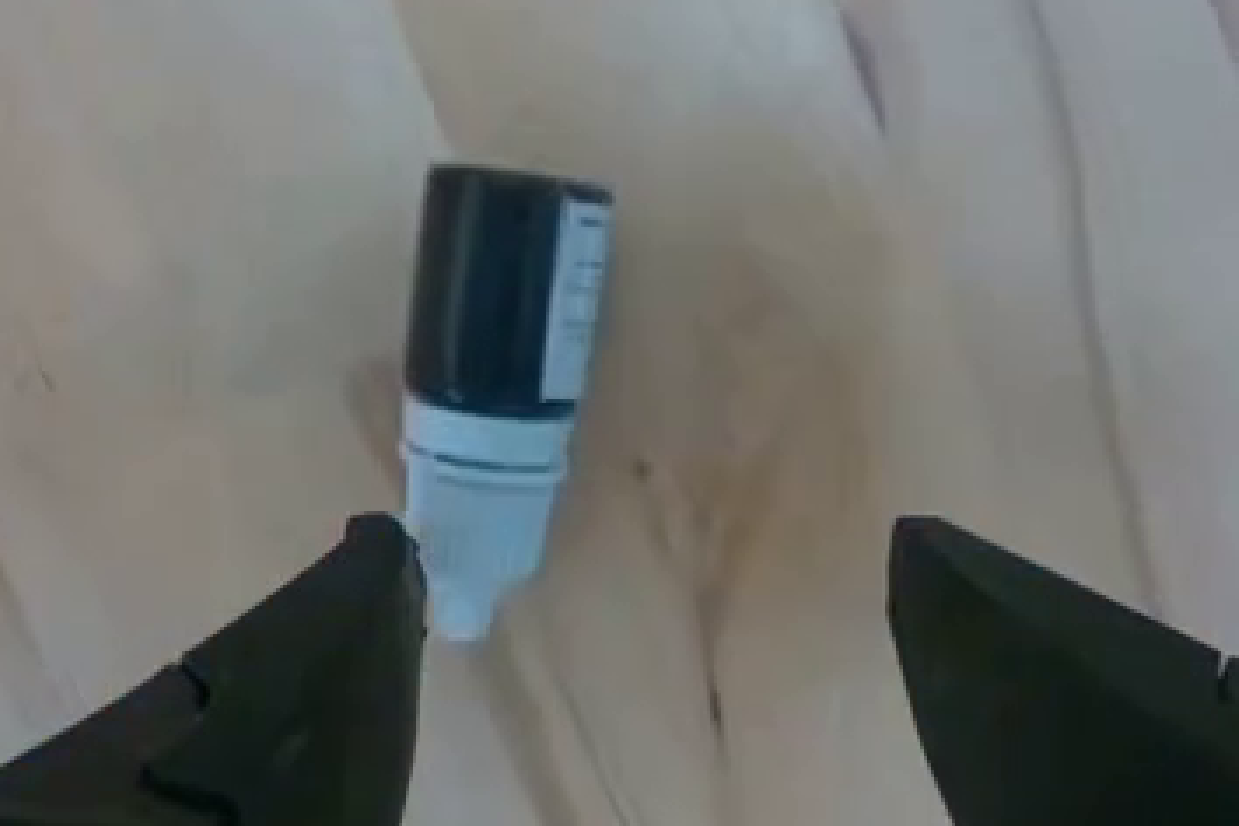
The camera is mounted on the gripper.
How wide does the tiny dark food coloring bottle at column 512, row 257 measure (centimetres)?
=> 1.7
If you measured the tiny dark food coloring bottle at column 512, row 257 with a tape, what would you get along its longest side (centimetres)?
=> 4.9
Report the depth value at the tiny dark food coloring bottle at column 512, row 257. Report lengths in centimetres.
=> 11.1
